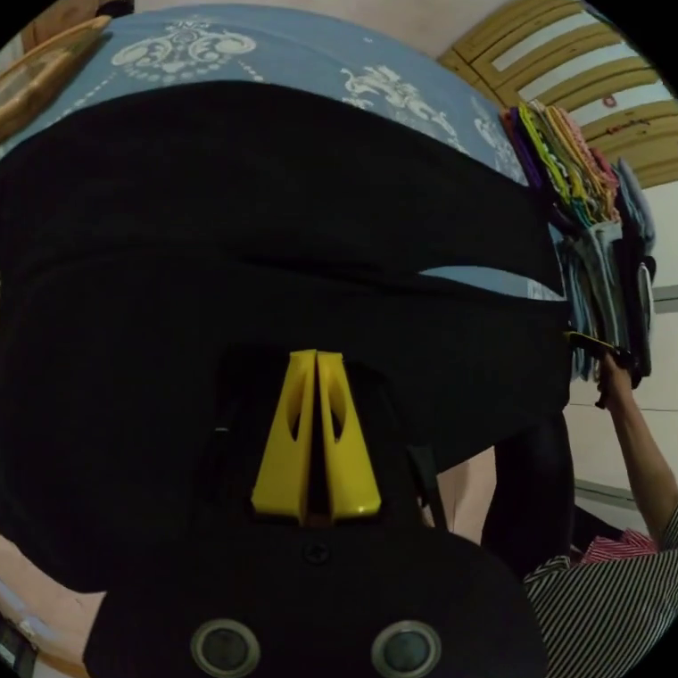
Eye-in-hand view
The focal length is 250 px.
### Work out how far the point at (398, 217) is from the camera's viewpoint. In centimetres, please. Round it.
28 centimetres.

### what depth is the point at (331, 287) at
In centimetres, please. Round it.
22 centimetres.

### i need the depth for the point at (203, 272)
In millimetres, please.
166 millimetres.

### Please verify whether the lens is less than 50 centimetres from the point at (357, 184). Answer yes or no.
Yes.

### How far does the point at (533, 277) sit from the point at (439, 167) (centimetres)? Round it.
31 centimetres.

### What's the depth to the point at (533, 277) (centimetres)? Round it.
45 centimetres.

